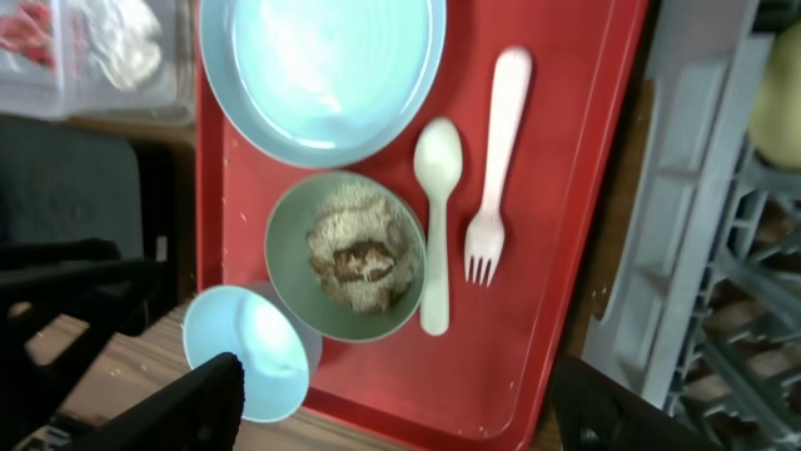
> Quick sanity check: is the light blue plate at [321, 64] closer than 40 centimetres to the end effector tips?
yes
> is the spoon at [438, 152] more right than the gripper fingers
yes
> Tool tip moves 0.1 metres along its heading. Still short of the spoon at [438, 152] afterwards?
yes
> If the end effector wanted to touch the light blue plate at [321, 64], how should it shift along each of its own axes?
5.7 centimetres to the left, then 5.5 centimetres up, then 24.5 centimetres forward
